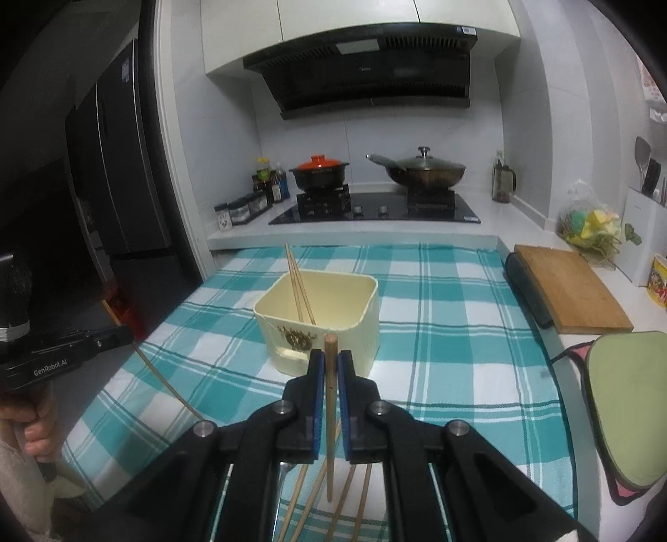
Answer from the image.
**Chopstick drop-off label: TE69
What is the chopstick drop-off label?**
The chopstick drop-off label is TE69.

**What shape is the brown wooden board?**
Rectangular

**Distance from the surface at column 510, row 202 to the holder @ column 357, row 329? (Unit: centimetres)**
105.7 cm.

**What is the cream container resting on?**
The cream container is resting on a teal and white checked cloth.

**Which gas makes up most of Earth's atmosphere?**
Nitrogen

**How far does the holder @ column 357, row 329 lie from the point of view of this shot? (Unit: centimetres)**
30.1 cm.

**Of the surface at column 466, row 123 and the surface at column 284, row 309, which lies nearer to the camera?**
The surface at column 284, row 309.

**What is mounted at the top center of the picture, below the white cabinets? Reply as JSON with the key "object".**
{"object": "range hood"}

